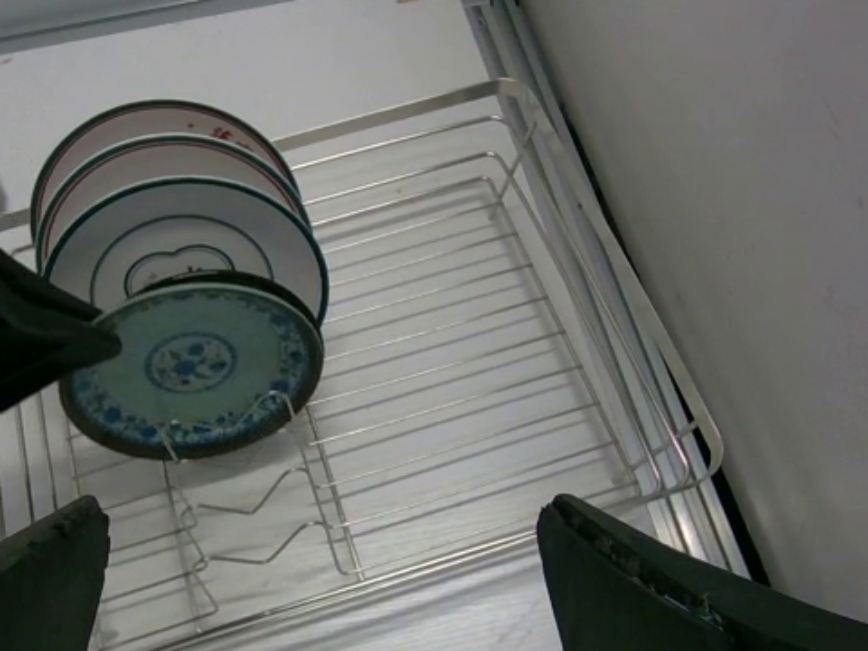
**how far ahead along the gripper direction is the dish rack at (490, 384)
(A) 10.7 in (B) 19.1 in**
(A)

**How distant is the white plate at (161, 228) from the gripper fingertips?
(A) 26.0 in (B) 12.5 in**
(B)

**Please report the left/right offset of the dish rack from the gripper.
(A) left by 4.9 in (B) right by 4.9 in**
(B)

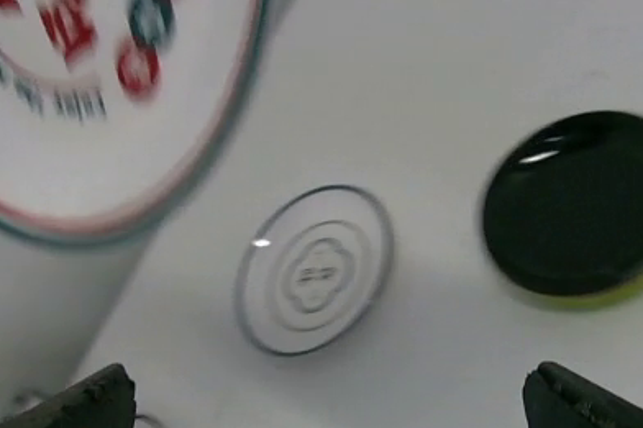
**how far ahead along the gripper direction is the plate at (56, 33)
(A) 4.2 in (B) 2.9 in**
(A)

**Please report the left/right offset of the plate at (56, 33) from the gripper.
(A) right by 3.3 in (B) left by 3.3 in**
(B)

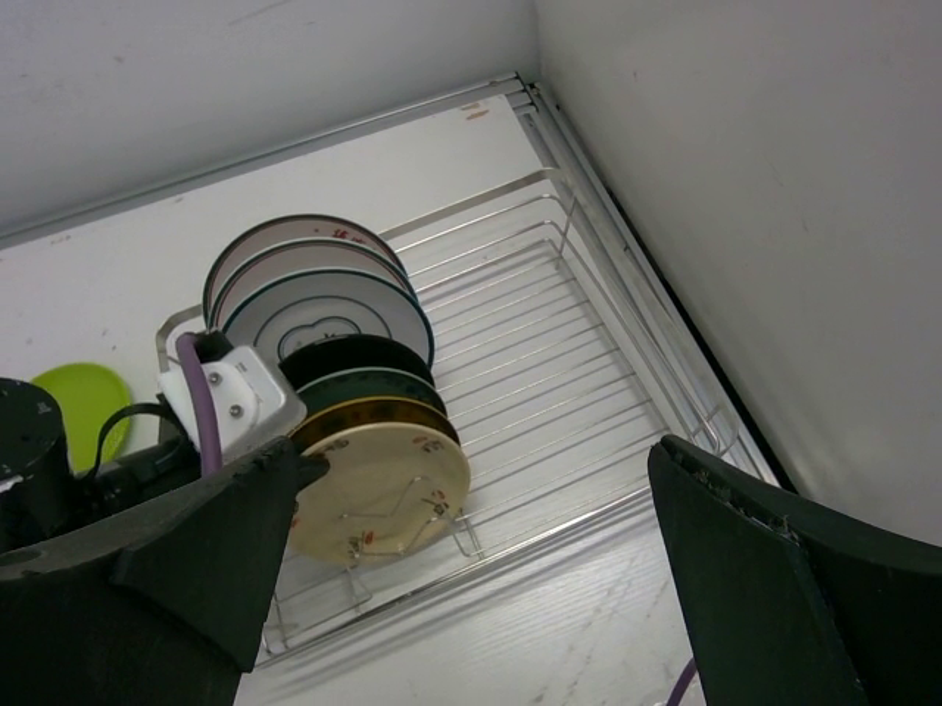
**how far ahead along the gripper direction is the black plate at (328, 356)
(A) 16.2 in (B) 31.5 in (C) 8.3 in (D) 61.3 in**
(C)

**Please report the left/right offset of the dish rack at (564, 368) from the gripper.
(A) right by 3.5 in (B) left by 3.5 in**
(A)

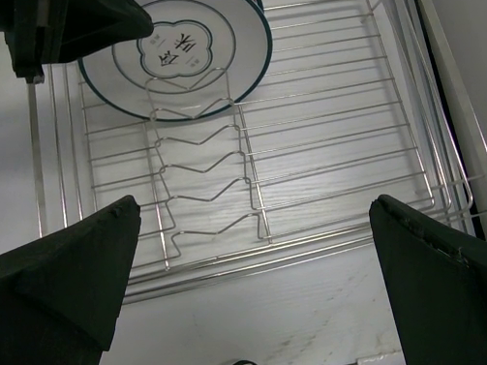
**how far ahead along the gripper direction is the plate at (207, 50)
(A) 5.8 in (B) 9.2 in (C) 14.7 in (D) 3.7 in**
(B)

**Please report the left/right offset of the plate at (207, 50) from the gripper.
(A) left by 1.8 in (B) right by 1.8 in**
(A)

